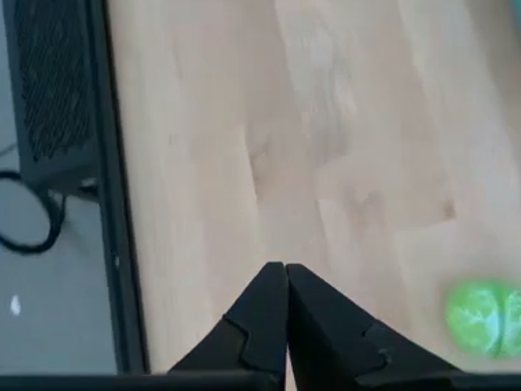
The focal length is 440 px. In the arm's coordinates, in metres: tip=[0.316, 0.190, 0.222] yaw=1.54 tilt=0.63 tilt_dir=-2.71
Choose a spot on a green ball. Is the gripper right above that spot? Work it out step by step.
Green ball: pixel (492, 319)
Going straight down, the gripper lands at: (360, 296)
Gap right in the picture ≈ 0.079 m
Gap up in the picture ≈ -0.015 m
Picture right, in the arm's axes = (cos(yaw), sin(yaw)) = (cos(1.54), sin(1.54)) = (0.031, 1.000)
Picture up, in the arm's axes = (-sin(yaw), cos(yaw)) = (-1.000, 0.031)
Move = gap right × picture right + gap up × picture up = 0.079 × (0.031, 1.000) + (-0.015) × (-1.000, 0.031) = (0.017, 0.079) m
Goal = tip + move = (0.316, 0.190) + (0.017, 0.079) = (0.333, 0.269) m
Length of the move = √(0.017² + 0.079²) = 0.081 m
Lined up (within 0.02 m)? 0.081 ≥ 0.02, so no
